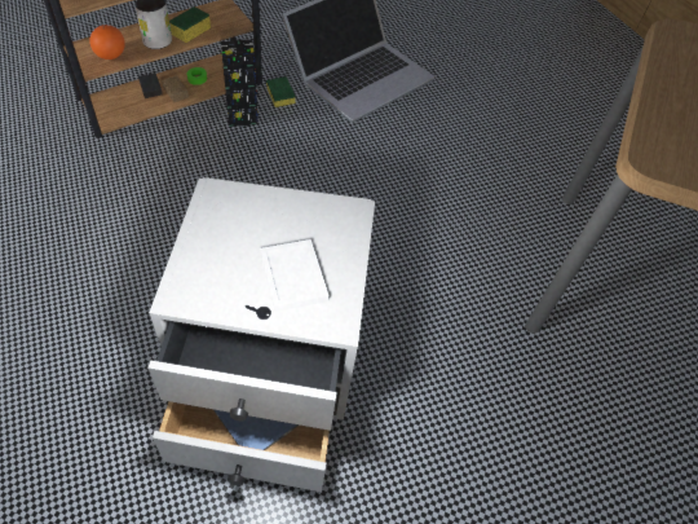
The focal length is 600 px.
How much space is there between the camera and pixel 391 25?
1872 mm

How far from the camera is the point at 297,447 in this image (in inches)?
41.75

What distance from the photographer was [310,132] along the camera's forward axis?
1560 mm

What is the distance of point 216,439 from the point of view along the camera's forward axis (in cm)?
105.3

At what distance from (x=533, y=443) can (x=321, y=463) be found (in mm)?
413

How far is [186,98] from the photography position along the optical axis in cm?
159.8

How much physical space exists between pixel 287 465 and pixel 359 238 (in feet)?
1.232

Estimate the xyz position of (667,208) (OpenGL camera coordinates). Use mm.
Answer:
(730, 124, -1491)

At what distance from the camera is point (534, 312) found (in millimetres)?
1220

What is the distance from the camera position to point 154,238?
1.318 metres

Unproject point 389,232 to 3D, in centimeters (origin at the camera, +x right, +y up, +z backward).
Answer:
(9.0, 6.8, -138.4)

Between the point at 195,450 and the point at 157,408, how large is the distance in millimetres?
184

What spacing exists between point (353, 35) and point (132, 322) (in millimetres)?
1042

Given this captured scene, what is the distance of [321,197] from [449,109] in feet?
2.420

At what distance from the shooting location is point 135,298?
122.4 cm

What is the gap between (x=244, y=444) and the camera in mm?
1050

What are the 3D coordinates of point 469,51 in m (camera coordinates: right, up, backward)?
(0.353, 0.622, -1.815)

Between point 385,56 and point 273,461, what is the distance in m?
1.241
